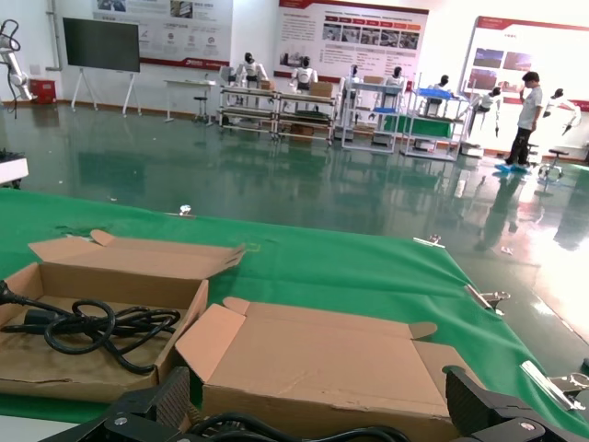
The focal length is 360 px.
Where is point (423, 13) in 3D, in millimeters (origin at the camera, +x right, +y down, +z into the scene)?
(1982, -3270, 5556)

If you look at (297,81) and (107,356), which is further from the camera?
(297,81)

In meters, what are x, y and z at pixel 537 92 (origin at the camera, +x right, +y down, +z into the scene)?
(3.490, -1.900, 5.173)

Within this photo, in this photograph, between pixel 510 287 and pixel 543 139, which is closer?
pixel 510 287

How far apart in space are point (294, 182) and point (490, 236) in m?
1.93

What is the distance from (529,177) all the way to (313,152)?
3202 mm

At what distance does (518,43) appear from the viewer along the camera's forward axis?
5479 mm

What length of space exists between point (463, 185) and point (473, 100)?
1.92 m

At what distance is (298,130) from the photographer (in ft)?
18.69

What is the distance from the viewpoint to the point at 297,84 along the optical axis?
18.520 feet

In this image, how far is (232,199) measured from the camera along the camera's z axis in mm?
3290

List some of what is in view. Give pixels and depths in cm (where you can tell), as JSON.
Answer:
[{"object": "lid", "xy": [322, 360], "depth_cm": 39.4}, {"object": "cables", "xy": [244, 420]}]

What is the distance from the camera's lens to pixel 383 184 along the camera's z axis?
419.8cm

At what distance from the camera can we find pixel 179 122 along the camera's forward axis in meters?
6.04

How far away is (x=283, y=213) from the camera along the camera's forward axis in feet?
10.20

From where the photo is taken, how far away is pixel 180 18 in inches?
219.66

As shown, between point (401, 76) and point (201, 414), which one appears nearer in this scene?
point (201, 414)

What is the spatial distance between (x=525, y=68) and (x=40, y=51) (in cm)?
767.5
